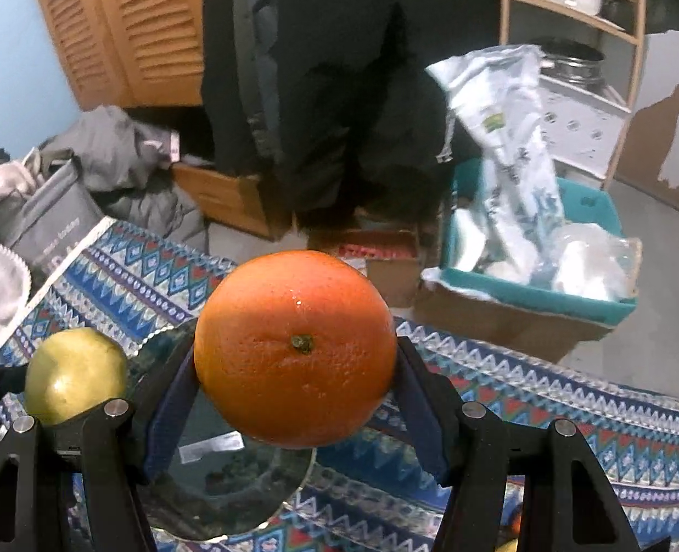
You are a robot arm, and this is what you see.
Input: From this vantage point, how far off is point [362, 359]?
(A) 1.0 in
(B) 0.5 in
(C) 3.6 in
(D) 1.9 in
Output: C
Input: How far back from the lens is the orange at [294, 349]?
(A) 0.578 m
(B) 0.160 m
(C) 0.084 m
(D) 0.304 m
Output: C
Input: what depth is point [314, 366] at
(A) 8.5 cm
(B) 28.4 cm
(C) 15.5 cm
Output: A
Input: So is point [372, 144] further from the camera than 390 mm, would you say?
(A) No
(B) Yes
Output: B
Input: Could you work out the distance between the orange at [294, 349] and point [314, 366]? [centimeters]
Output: 0.7 cm
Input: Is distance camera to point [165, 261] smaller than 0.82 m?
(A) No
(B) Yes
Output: B
